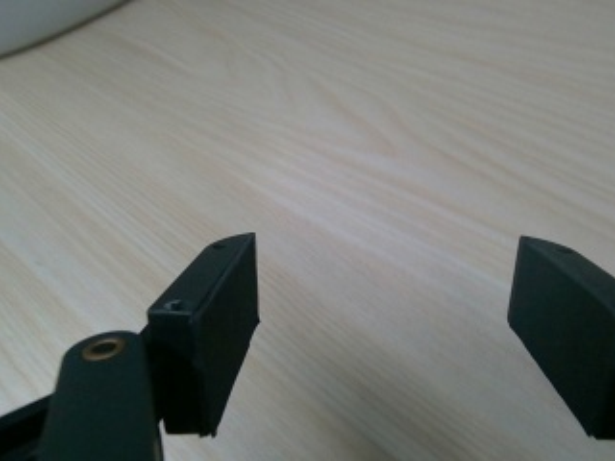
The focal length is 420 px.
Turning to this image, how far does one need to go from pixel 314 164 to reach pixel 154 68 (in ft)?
0.384

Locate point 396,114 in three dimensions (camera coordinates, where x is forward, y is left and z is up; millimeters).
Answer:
(200, -44, 56)

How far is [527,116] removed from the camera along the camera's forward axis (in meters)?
0.191

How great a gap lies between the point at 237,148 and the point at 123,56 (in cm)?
10.7

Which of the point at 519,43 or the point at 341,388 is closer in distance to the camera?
the point at 341,388

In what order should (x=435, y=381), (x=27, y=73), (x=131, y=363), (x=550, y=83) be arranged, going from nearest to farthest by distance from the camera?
(x=131, y=363) < (x=435, y=381) < (x=550, y=83) < (x=27, y=73)

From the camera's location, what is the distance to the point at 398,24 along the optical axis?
0.792 feet

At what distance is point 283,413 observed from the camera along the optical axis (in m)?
0.128

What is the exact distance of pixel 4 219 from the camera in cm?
18.5

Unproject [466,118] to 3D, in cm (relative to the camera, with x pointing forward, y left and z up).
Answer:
(19.4, -7.6, 5.4)

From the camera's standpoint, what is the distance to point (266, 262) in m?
0.161

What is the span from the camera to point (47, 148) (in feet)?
0.680

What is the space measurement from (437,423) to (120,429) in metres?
0.100

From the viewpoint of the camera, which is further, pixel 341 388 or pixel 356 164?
pixel 356 164

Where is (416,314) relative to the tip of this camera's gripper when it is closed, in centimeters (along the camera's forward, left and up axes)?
(3.2, -1.9, -2.3)

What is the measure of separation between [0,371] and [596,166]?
0.789ft

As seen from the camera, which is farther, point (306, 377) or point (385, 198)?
point (385, 198)

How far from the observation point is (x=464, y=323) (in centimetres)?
13.9

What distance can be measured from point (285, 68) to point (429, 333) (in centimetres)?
16.0

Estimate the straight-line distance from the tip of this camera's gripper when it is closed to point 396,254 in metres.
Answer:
0.048

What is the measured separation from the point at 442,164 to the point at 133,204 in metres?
0.134

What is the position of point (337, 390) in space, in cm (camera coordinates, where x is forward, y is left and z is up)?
(13.1, -1.0, -5.1)

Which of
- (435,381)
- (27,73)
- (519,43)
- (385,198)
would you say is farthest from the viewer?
(27,73)

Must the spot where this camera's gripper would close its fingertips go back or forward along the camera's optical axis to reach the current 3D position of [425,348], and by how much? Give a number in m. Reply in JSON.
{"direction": "forward", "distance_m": 0.025}

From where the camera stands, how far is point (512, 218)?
161 millimetres

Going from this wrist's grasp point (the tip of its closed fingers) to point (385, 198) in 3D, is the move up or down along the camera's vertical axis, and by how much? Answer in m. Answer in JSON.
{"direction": "up", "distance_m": 0.020}

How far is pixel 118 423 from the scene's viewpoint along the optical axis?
5.3cm
